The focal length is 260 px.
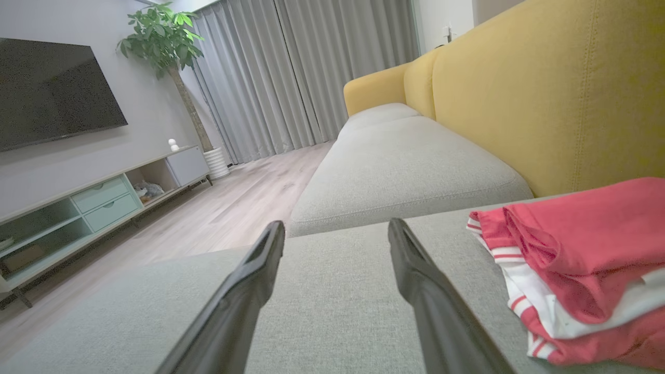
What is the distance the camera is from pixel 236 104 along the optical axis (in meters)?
3.619

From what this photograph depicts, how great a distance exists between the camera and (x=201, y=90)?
3.585 m

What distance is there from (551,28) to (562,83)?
100mm

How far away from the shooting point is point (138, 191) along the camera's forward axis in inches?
89.96

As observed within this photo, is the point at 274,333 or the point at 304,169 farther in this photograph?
the point at 304,169

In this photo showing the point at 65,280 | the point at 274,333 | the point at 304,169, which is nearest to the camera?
the point at 274,333

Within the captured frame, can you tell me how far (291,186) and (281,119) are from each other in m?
1.926

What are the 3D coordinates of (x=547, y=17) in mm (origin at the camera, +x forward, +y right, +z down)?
(430, 379, -338)

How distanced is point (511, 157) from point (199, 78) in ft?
13.378

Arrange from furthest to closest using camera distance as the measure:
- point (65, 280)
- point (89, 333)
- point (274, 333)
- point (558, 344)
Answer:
point (65, 280) > point (89, 333) > point (274, 333) > point (558, 344)

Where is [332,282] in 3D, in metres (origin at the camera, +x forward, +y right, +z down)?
(0.296, -0.001, 0.086)

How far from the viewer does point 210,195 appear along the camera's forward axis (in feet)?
8.474

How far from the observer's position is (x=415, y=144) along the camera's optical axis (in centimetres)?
83.4

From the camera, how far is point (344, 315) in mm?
246

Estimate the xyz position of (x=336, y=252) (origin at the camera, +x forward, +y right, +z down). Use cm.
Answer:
(35.8, 0.5, 6.3)

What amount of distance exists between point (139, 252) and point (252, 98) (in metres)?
2.637

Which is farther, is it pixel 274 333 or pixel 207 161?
pixel 207 161

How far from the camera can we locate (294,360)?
217 millimetres

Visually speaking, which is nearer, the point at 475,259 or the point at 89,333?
the point at 475,259

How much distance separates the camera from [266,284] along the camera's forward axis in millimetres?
84

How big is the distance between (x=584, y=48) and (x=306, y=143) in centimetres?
351.8

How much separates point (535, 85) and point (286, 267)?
57.0cm

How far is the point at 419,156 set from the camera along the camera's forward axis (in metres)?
0.702
